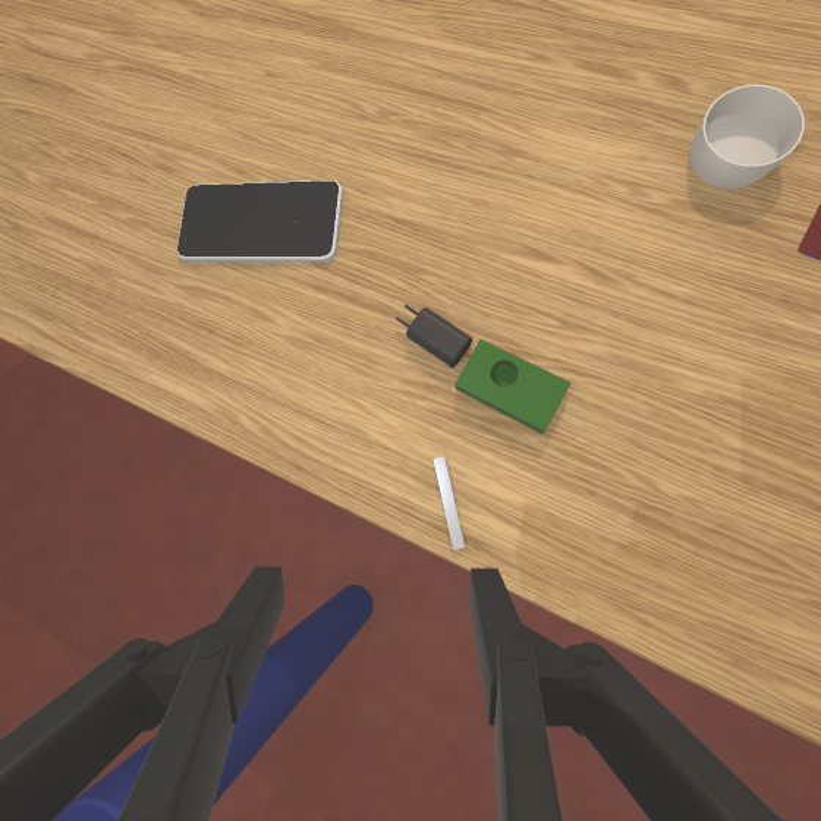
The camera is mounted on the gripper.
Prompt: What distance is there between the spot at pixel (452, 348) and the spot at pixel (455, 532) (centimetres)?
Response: 14.5

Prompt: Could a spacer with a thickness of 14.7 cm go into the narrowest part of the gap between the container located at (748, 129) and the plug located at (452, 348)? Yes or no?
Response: yes

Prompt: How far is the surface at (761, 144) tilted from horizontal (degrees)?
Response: 0

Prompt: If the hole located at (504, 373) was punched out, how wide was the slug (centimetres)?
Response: 2.1

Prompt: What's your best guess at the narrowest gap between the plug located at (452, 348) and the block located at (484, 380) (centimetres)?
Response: 0.7

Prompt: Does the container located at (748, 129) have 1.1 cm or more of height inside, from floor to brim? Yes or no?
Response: yes

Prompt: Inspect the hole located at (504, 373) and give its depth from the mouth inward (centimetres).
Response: 1.4

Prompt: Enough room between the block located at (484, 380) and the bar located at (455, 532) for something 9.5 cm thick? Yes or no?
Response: no

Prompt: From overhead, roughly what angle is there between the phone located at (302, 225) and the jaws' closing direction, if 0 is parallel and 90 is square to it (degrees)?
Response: 5

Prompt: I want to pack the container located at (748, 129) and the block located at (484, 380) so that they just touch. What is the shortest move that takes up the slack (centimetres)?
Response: 19.7

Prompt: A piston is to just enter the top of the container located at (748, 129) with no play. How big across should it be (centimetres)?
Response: 6.4

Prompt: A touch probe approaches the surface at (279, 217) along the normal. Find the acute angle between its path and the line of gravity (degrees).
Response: 0

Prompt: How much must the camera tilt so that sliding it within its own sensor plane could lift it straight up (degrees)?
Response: 77

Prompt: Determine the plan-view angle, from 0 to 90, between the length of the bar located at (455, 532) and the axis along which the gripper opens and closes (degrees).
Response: 77

